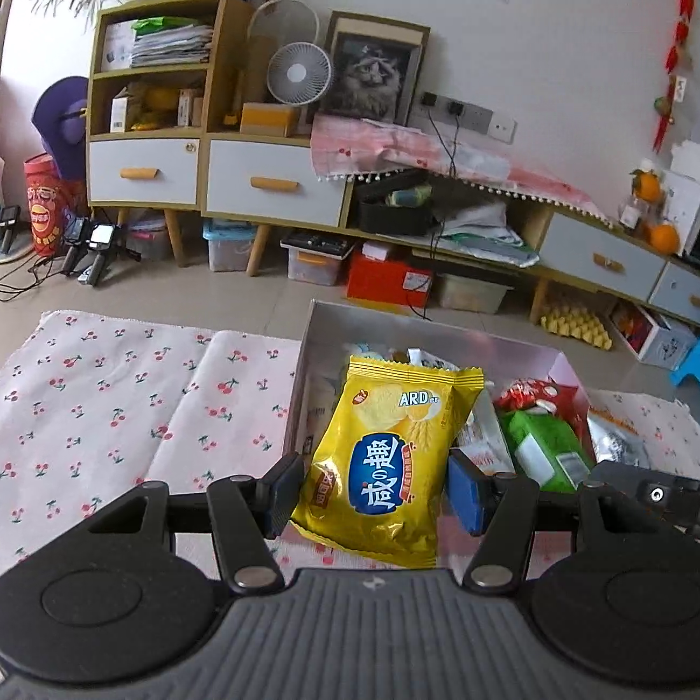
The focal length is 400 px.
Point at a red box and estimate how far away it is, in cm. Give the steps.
Location: (387, 278)
Edges: (347, 275), (428, 290)
Span in pixels = sqrt((428 - 347)^2 + (290 - 275)^2) = 82 px
Actual span: about 23.1 cm
Distance = focal length * actual span / span in pixels = 400 * 23.1 / 82 = 112.7 cm
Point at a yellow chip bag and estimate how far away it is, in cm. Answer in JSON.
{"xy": [390, 458], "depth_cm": 14.7}
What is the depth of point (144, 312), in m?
0.896
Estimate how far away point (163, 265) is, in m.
1.075
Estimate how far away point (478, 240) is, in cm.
100.9
